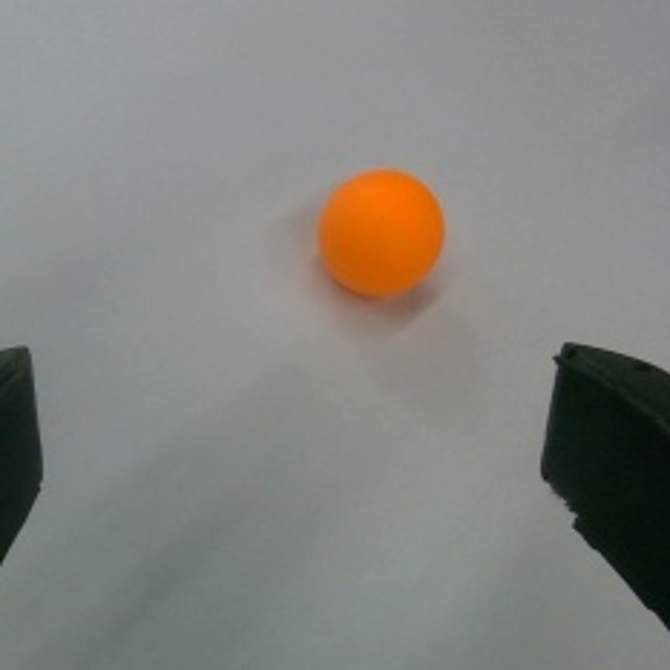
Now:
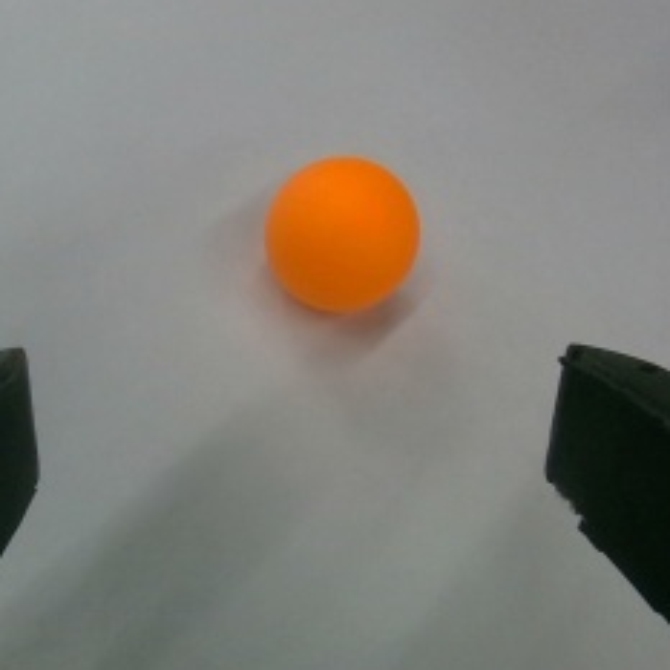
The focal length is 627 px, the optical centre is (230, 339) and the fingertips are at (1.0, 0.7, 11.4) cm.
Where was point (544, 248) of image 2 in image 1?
[552, 252]
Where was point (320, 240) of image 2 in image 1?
[365, 235]
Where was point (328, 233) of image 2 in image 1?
[371, 229]
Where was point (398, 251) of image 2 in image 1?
[428, 245]
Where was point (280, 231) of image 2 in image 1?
[330, 230]
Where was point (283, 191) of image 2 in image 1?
[333, 197]
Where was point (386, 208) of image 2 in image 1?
[418, 212]
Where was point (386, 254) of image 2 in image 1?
[419, 247]
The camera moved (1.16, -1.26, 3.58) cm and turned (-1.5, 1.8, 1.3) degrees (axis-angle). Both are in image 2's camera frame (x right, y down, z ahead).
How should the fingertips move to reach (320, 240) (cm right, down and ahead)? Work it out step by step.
Match in image 1: (365, 235)
Lens distortion: small
Without the rotation = (365, 235) rotated by (1.5, -1.8, -1.3) degrees = (343, 216)
Disparity in y = 216 - 240 = -24 px
Pixels from centre = 216 - 339 = -123 px
Depth = (focal length × move down - pixels from centre × move ahead) / disparity = (627 × (-1.26) - (-123) × 3.58) / (-24) = (-790.02 - (-440.34)) / (-24) = -349.68 / (-24) = 14.6 cm
Right of the camera = (x - centre x) × depth / focal length = (320 - 230) × 14.6 / 627 = 2.1 cm
Down from the camera = (y - centre y) × depth / focal length = (240 - 339) × 14.6 / 627 = -2.3 cm
Offset = (right, down, depth) - fingertips = (2.1, -2.3, 14.6) - (1.0, 0.7, 11.4) = (1.1, -3.0, 3.2) cm
Is that point where the fingertips would close? no
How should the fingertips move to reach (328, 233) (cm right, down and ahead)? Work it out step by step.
Match in image 1: (371, 229)
Lens distortion: small
Without the rotation = (371, 229) rotated by (1.5, -1.8, -1.3) degrees = (348, 210)
Disparity in y = 210 - 233 = -23 px
Pixels from centre = 210 - 339 = -129 px
Depth = (focal length × move down - pixels from centre × move ahead) / disparity = (627 × (-1.26) - (-129) × 3.58) / (-23) = (-790.02 - (-461.82)) / (-23) = -328.2 / (-23) = 14.3 cm
Right of the camera = (x - centre x) × depth / focal length = (328 - 230) × 14.3 / 627 = 2.2 cm
Down from the camera = (y - centre y) × depth / focal length = (233 - 339) × 14.3 / 627 = -2.4 cm
Offset = (right, down, depth) - fingertips = (2.2, -2.4, 14.3) - (1.0, 0.7, 11.4) = (1.2, -3.1, 2.9) cm
Is that point where the fingertips would close? no
